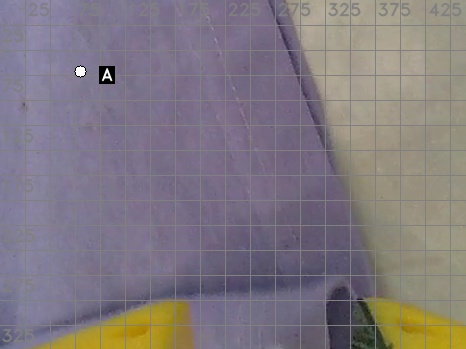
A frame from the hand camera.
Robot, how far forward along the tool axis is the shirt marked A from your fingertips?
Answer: 70 mm from the fingertips.
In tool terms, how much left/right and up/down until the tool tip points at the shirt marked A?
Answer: Needs 52 mm to the left and 21 mm up to point at the shirt marked A.
